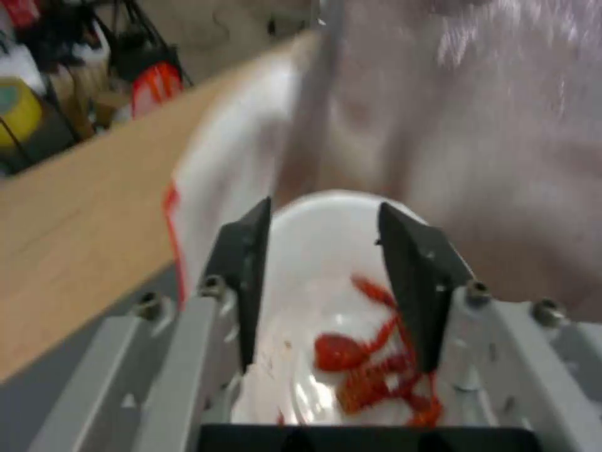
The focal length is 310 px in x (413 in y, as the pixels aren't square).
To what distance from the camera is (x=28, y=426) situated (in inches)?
13.09

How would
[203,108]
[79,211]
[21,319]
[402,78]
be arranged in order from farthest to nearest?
[203,108] > [79,211] > [21,319] > [402,78]

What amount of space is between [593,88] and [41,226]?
2.153ft

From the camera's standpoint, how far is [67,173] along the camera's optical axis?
0.504 metres

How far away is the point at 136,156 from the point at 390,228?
52.9 cm

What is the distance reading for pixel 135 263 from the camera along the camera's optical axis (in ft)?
1.420

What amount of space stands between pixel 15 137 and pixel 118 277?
0.503m

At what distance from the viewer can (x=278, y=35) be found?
210.1 centimetres

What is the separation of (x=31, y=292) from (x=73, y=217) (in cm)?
9.8

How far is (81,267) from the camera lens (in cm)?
42.6

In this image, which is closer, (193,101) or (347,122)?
(347,122)

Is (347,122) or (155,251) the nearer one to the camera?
(347,122)

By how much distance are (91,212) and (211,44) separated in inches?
70.99

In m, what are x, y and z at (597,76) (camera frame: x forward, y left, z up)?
(0.221, -0.219, 0.083)

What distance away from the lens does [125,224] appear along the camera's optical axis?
462 mm

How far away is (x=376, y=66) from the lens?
0.344 m

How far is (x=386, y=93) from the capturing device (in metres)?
0.341

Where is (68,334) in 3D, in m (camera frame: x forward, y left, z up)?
(0.382, 0.296, -0.103)

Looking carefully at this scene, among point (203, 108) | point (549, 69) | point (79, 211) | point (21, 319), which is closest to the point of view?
point (549, 69)

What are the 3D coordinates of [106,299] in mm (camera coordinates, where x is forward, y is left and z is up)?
(406, 261, -74)

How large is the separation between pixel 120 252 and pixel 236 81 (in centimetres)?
35.0

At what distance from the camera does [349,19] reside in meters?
0.328
